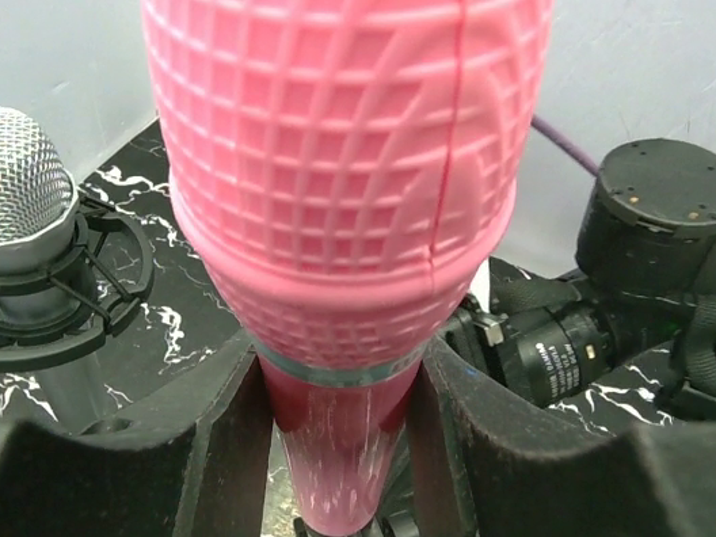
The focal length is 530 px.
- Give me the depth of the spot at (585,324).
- 26.0 centimeters
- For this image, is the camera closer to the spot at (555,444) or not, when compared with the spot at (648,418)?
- Yes
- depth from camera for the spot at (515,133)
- 6.4 centimeters
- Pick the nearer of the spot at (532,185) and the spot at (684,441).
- The spot at (684,441)
